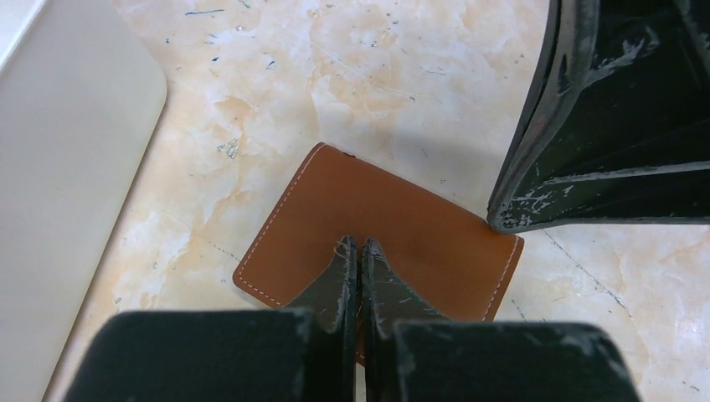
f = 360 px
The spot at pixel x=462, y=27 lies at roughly 0.213 metres from the camera.
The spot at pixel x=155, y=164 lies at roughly 0.191 metres from the camera.
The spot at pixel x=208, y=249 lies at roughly 0.175 metres from the camera.
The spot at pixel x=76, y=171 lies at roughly 0.150 metres from the camera.
